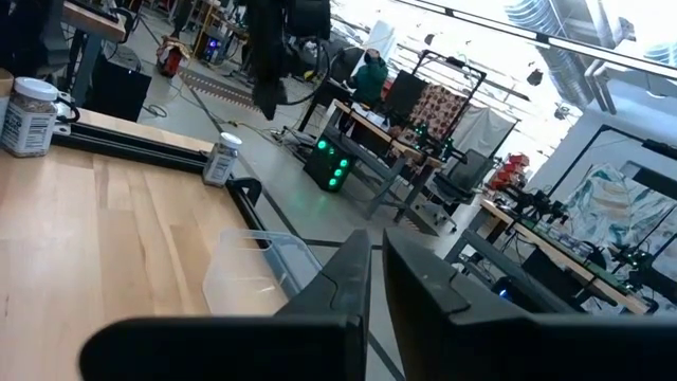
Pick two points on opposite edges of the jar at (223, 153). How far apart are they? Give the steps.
Physical size ≈ 11.3 cm
Edge pixels: (212, 185), (230, 134)
Size in the image = √((230 − 212)² + (185 − 134)²) = 54 px
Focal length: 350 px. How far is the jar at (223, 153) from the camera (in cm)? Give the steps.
Distance from the camera = focal length × physical size ÷ size in the image = 350 × 11.3 ÷ 54 = 73.2 cm
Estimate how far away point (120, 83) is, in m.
2.029
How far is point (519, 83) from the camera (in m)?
4.846
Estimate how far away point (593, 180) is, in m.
3.630
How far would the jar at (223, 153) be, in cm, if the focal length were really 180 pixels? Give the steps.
Distance from the camera = focal length × physical size ÷ size in the image = 180 × 11.3 ÷ 54 = 37.7 cm
